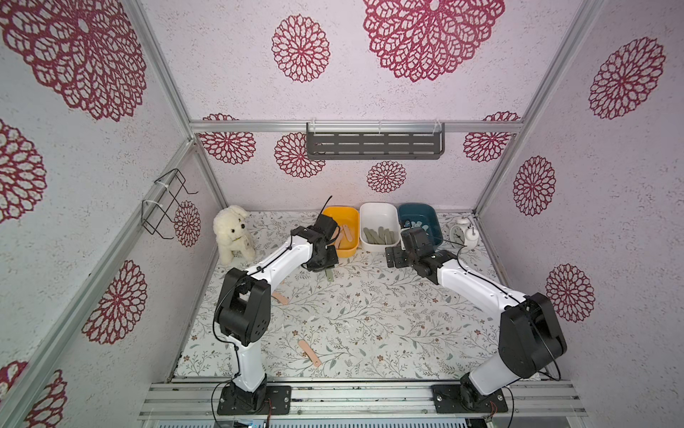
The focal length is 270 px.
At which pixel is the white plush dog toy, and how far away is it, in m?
(233, 240), 0.963 m
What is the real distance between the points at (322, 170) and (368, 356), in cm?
73.1
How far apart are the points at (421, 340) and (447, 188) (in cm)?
67.7
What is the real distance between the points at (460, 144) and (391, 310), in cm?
68.5
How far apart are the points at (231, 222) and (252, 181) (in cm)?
28.5
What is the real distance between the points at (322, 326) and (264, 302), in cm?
43.9
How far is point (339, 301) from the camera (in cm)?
95.6
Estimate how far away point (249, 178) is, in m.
1.137
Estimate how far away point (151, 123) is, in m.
0.779
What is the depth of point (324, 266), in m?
0.829
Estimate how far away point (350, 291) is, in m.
0.979
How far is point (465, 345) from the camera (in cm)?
86.0
